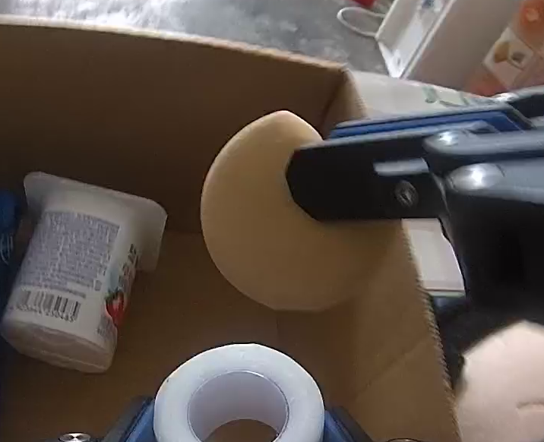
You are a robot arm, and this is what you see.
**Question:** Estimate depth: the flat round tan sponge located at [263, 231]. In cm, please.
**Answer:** 14.1 cm

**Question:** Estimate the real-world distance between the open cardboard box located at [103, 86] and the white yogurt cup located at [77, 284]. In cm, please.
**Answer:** 7.9 cm

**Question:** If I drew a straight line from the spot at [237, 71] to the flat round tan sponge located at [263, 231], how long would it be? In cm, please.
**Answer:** 10.2 cm

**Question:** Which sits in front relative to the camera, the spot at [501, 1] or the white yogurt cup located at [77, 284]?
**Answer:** the white yogurt cup located at [77, 284]

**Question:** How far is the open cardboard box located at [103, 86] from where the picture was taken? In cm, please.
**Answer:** 21.8 cm

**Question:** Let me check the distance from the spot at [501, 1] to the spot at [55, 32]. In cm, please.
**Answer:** 98.6 cm

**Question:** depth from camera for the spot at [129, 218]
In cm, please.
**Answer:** 22.3 cm

